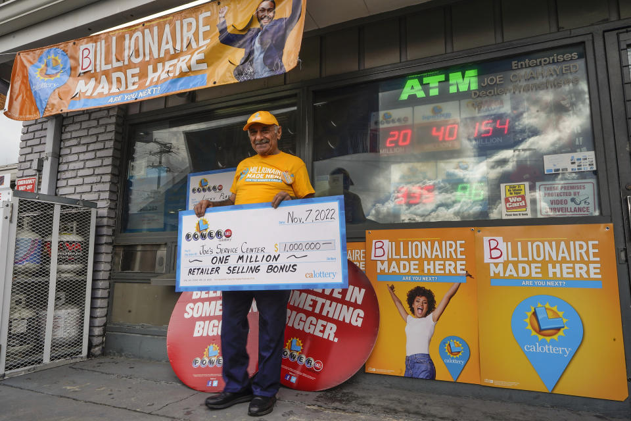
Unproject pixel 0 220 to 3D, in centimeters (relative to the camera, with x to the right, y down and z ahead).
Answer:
(-270, 9, 321)

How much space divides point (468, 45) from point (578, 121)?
3.34ft

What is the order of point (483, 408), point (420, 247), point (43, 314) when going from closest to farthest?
point (483, 408)
point (420, 247)
point (43, 314)

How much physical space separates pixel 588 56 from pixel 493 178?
1.07 metres

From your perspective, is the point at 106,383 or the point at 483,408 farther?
the point at 106,383

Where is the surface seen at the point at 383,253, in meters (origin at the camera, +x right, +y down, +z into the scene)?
(0.55, 0.35, 3.04)

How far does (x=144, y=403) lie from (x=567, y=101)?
372 cm

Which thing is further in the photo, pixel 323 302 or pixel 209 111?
pixel 209 111

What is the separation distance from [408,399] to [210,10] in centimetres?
333

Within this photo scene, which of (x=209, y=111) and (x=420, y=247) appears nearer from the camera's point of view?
(x=420, y=247)

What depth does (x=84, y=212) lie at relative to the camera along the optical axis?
392 centimetres

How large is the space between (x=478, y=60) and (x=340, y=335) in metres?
2.43

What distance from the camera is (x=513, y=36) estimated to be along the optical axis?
2920 mm

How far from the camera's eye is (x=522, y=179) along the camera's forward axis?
2.80 metres

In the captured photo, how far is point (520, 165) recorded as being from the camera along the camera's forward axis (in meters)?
2.83

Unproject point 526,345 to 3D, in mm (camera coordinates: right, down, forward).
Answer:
(1448, 921, 2562)

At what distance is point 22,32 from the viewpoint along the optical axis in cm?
388

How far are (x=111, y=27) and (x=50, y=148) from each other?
174 centimetres

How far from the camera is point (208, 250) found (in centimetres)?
262

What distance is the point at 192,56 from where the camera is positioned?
3.02 metres

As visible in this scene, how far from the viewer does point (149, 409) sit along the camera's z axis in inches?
96.7

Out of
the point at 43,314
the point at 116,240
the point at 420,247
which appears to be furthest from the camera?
the point at 116,240

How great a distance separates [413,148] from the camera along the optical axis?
10.4 feet
